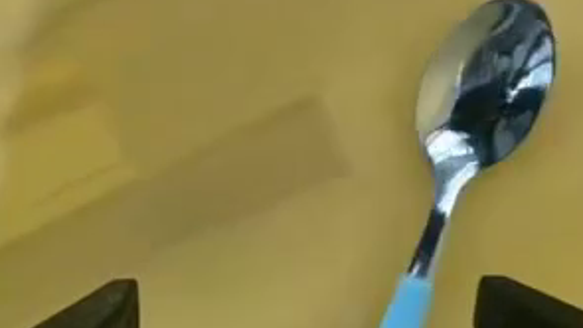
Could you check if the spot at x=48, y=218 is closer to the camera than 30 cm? yes
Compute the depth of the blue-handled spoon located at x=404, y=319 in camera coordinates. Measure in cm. Looks like 17 cm.
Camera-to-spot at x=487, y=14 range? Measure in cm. 15 cm, roughly.
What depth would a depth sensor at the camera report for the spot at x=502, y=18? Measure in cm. Looks like 15 cm.
